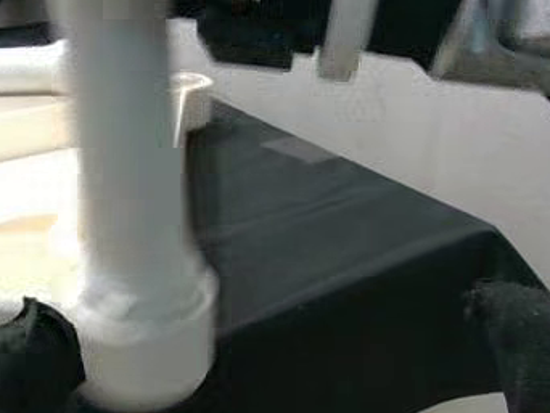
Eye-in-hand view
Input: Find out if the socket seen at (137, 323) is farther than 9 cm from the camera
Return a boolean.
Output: True
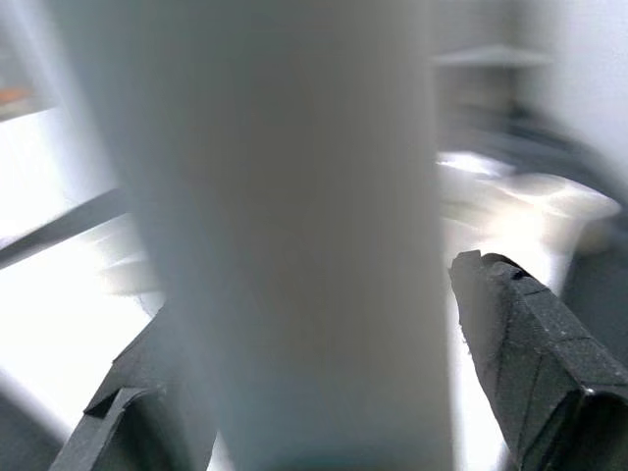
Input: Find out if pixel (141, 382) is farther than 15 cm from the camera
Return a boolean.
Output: False
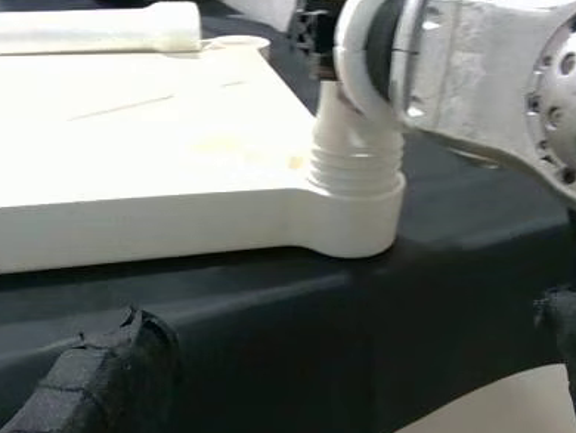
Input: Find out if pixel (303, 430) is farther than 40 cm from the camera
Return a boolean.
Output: False
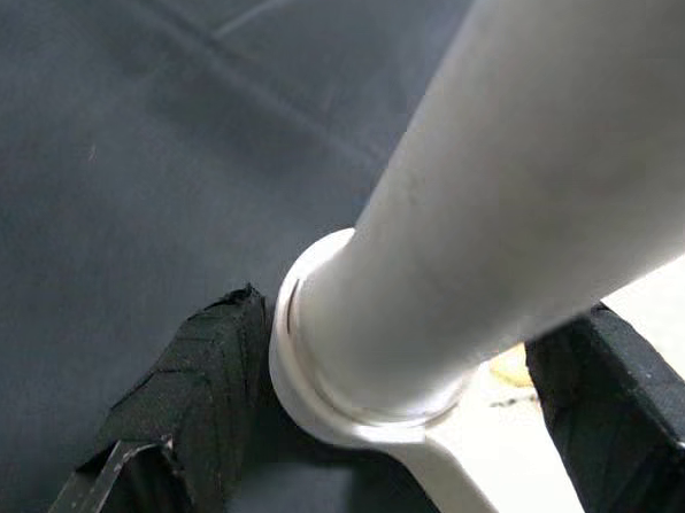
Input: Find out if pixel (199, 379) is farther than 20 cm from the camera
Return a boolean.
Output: False
